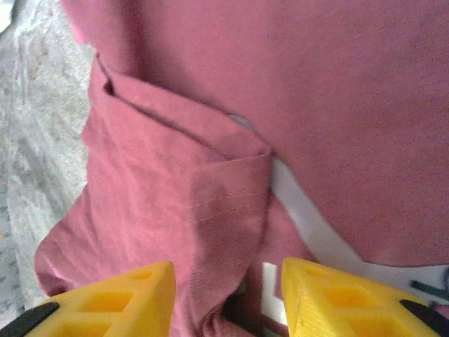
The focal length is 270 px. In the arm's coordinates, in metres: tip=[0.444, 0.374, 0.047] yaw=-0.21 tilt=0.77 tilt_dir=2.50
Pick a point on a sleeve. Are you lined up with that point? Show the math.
Sleeve: pixel (210, 203)
Spot straight below the gripper: (258, 254)
Gap right in the image ≈ -0.014 m
Gap up in the image ≈ 0.021 m
Image right, in the arm's axes = (cos(yaw), sin(yaw)) = (cos(-0.21), sin(-0.21)) = (0.978, -0.208)
Image up, in the arm's axes = (-sin(yaw), cos(yaw)) = (0.208, 0.978)
Move = gap right × image right + gap up × image up = -0.014 × (0.978, -0.208) + 0.021 × (0.208, 0.978) = (-0.009, 0.023) m
Target = tip + move = (0.444, 0.374) + (-0.009, 0.023) = (0.435, 0.397) m
Length of the move = √((-0.009)² + 0.023²) = 0.025 m
Lined up (within 0.02 m)? 0.025 ≥ 0.02, so no
